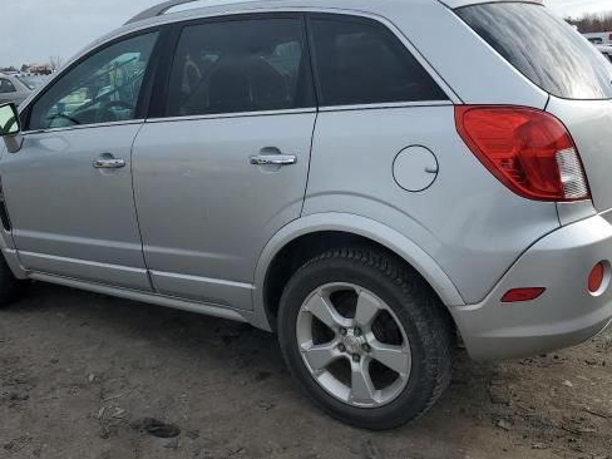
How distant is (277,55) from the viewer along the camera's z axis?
3.08 meters

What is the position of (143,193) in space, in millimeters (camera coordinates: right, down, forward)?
(-811, -178, 3371)

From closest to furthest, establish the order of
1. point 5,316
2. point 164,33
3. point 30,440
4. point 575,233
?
point 575,233, point 30,440, point 164,33, point 5,316

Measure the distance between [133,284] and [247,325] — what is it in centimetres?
83

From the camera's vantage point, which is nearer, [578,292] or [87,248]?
[578,292]

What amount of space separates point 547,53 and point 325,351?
1.53 metres

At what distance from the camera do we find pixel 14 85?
17.6 metres

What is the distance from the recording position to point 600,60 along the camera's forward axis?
309cm

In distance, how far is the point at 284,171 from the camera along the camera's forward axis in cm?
287

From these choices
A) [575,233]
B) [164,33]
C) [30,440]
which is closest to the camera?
[575,233]

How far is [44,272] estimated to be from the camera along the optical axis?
4130 mm

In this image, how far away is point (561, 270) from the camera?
2406mm

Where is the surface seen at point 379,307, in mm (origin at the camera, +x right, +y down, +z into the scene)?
(294, 315, 2735)

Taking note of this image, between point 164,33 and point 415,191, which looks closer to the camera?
point 415,191

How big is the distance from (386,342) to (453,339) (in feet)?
0.90

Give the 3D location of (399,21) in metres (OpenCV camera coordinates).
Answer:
(0.37, -0.83, 2.72)

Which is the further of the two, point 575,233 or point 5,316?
point 5,316

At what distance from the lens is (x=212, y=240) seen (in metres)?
3.19

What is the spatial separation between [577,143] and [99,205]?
2371 mm

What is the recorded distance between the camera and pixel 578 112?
254 cm

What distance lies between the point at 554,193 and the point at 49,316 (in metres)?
3.32

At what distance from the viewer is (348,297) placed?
2938 millimetres

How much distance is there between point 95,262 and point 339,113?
1.76 meters
